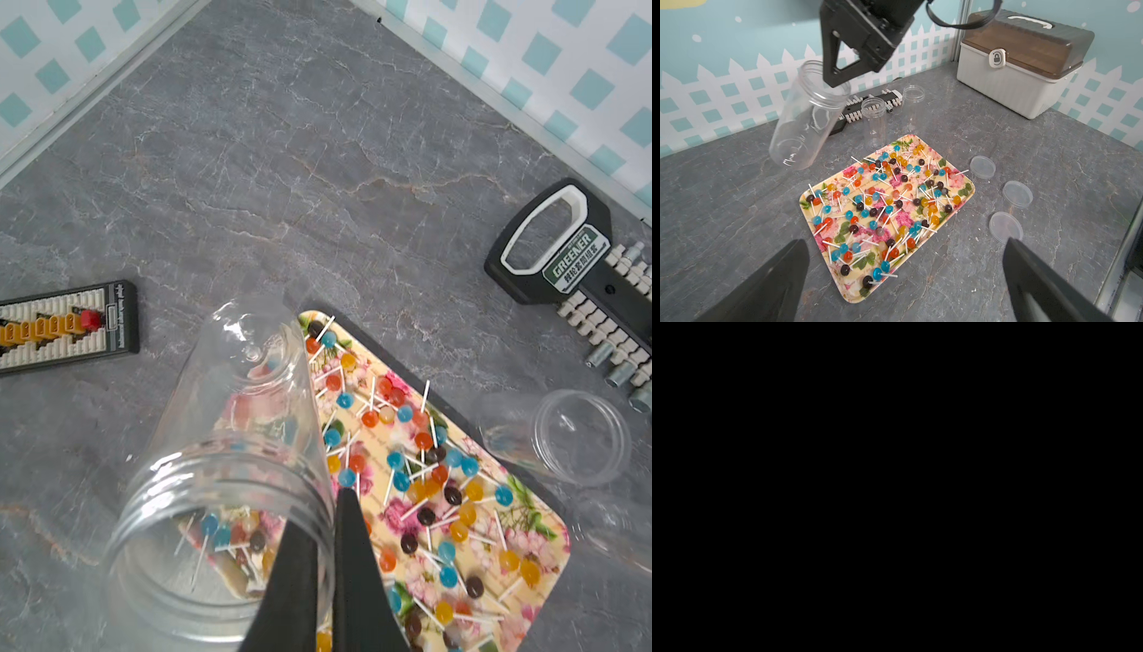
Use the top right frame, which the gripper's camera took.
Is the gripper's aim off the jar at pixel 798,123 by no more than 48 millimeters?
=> No
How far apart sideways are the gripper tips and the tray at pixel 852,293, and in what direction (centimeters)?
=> 7.3 centimeters to the left
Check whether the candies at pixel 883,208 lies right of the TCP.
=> No
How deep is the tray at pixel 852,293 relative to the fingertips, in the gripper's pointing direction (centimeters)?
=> About 10.2 centimeters
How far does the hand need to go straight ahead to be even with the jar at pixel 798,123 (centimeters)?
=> About 13.2 centimeters
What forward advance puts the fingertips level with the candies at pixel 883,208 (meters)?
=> About 0.222 meters
